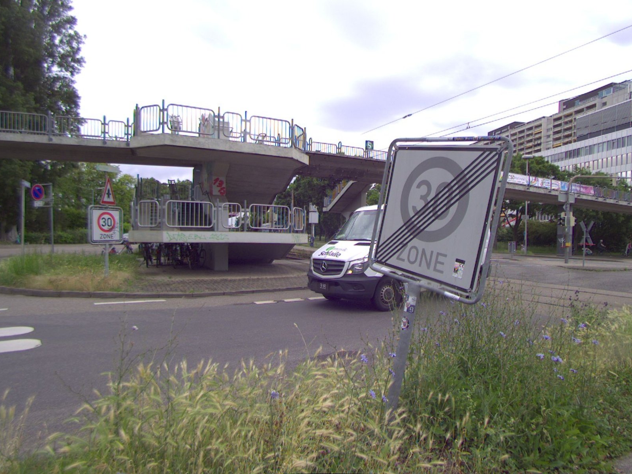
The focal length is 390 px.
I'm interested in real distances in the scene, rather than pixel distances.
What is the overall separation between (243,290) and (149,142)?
218 inches

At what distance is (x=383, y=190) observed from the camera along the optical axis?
273 centimetres

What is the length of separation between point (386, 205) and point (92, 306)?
707 centimetres

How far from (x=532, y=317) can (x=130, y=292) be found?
8855 mm

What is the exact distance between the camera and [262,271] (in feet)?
45.4

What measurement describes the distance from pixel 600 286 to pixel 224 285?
39.0 ft

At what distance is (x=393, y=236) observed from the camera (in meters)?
2.64

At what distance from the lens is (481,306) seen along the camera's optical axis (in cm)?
818

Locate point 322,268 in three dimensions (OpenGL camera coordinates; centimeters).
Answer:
(14, -67, -862)

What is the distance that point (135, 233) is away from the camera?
12.3 m

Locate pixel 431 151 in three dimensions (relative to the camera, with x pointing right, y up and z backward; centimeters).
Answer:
(73, 52, -242)

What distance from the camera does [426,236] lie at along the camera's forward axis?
241 centimetres

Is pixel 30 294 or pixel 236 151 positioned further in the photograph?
pixel 236 151

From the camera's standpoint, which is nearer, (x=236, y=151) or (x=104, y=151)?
(x=236, y=151)

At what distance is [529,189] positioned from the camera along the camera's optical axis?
1286 inches

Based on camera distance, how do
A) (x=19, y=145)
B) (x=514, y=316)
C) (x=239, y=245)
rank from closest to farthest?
1. (x=514, y=316)
2. (x=239, y=245)
3. (x=19, y=145)

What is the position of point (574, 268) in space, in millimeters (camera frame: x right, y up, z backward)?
(12129, -1402, -17891)

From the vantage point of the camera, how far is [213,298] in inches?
355

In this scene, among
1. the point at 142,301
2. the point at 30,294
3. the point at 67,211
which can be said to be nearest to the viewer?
the point at 142,301

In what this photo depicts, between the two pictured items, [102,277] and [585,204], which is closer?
[102,277]

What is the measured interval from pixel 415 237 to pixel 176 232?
35.5 ft

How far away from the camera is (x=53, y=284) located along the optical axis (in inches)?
390

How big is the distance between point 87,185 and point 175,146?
7346 cm
